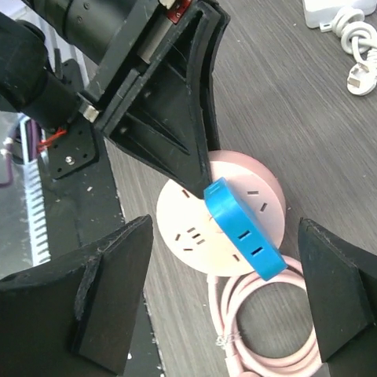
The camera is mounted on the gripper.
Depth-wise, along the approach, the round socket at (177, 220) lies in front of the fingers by 5.3 centimetres.
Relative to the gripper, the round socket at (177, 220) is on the left.
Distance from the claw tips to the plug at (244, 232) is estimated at 2.8 centimetres.
